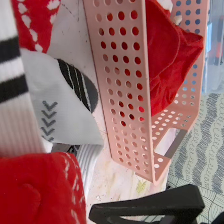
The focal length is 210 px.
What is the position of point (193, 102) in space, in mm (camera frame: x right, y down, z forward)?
(161, -17, 464)

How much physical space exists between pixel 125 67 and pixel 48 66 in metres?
0.10

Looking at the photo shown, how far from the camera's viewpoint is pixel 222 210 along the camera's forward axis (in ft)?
2.20

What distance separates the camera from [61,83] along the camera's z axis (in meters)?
0.20

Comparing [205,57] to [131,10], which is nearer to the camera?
[131,10]

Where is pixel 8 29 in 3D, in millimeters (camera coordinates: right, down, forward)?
(-47, -34, 94)

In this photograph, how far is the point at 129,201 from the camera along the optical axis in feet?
0.52

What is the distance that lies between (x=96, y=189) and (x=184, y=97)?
0.26 metres

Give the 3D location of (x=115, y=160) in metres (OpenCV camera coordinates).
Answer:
(0.003, 0.080, 0.374)

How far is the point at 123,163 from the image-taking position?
14.16 inches

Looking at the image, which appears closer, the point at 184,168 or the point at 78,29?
the point at 78,29

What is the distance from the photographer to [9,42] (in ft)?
0.31

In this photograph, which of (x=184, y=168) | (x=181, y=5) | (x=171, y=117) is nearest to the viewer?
(x=181, y=5)

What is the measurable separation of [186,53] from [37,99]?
0.28 meters

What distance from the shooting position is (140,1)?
0.21 metres

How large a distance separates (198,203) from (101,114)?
0.20 m

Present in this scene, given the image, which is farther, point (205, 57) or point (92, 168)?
point (205, 57)

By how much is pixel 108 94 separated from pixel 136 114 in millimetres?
47

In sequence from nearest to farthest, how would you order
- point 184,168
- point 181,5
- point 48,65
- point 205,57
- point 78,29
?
point 48,65, point 78,29, point 181,5, point 205,57, point 184,168

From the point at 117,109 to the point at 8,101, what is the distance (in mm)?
207

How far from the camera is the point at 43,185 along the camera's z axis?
0.304 feet

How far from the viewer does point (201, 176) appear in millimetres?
699

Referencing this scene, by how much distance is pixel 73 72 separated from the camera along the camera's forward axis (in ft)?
0.76
